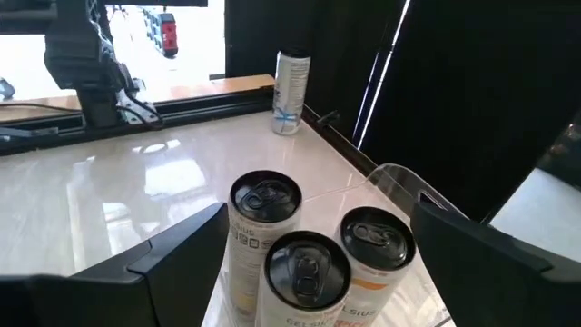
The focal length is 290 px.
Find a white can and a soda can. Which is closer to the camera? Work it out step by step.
White can: at (293, 64), depth ≈ 49.6 cm
Soda can: at (265, 199), depth ≈ 22.1 cm
Depths: 22.1 < 49.6
Answer: soda can
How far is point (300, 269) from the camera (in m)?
0.177
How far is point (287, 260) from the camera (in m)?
0.181
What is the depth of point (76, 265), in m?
0.323
